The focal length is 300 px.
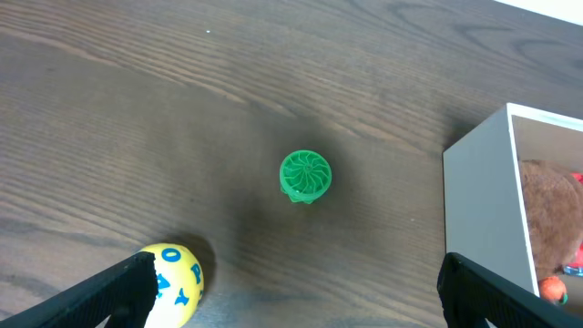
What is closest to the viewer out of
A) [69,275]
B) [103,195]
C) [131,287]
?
[131,287]

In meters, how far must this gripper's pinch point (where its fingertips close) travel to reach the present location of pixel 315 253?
0.199

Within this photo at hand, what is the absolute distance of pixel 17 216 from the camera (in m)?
0.265

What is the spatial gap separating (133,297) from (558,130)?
0.353 metres

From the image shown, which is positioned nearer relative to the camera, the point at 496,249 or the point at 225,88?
the point at 496,249

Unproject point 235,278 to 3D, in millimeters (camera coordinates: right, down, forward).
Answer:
(-53, 103, 267)

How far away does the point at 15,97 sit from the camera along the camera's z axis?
0.313 m

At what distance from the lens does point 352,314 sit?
26.7cm

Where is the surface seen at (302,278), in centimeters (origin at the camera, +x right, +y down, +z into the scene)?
(0.8, 10.6, 27.5)

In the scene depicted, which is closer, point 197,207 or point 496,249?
point 496,249

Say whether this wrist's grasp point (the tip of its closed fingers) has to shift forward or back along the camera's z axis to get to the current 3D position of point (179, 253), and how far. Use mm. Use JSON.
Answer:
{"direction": "forward", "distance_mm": 128}

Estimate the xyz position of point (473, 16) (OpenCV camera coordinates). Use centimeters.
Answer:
(28.9, -23.9, 47.3)

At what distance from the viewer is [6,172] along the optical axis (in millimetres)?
280

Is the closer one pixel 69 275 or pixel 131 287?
pixel 131 287

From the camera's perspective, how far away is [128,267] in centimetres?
8.2

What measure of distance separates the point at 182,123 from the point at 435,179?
293 mm

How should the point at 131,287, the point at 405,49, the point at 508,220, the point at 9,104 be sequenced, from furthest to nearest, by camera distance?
1. the point at 405,49
2. the point at 9,104
3. the point at 508,220
4. the point at 131,287

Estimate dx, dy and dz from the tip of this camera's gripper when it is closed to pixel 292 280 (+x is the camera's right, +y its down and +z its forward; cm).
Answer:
(0.0, 7.3, 17.8)

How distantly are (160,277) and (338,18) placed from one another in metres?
0.401

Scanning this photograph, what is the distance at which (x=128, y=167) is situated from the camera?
0.974ft

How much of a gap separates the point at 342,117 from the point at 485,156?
0.154 meters

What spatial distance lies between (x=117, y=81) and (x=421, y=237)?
37.8cm

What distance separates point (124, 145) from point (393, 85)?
33.1 centimetres

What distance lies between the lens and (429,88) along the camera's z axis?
39.6 centimetres

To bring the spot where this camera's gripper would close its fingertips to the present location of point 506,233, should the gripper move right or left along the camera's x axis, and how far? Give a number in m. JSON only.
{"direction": "right", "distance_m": 0.164}

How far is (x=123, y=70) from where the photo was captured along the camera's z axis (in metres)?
0.345

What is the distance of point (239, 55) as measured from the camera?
1.237ft
